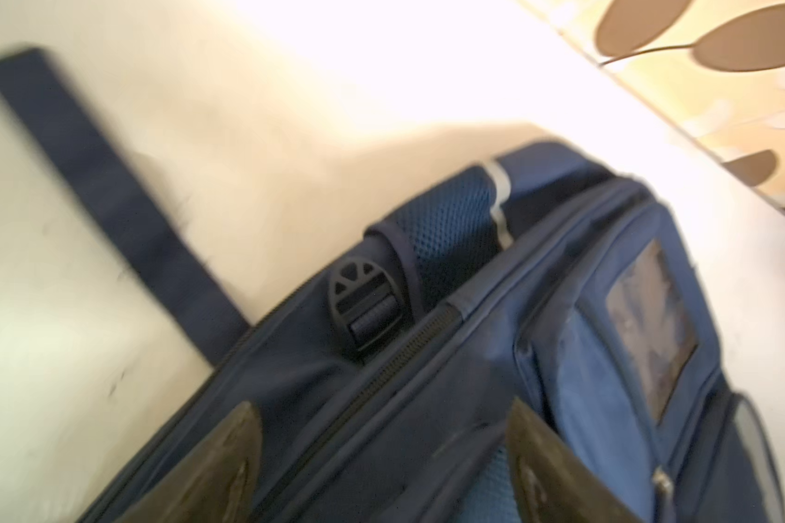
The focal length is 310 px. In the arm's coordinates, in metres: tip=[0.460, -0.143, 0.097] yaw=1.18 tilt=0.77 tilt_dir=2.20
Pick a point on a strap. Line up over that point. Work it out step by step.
Strap: at (21, 74)
Spot straight below the gripper: (348, 391)
Offset right in the image ≈ -0.129 m
Offset up in the image ≈ 0.121 m
Image right, in the arm's axes = (cos(yaw), sin(yaw)) = (cos(1.18), sin(1.18)) = (0.381, 0.925)
Image up, in the arm's axes = (-sin(yaw), cos(yaw)) = (-0.925, 0.381)
Move = offset right * image right + offset up * image up = -0.129 * (0.381, 0.925) + 0.121 * (-0.925, 0.381) = (-0.161, -0.073) m
Target = tip + move = (0.460, -0.143) + (-0.161, -0.073) = (0.299, -0.216) m
Length of the move = sqrt((-0.161)^2 + (-0.073)^2) = 0.177 m
Already lined up (within 0.02 m)? 0.177 >= 0.02, so no
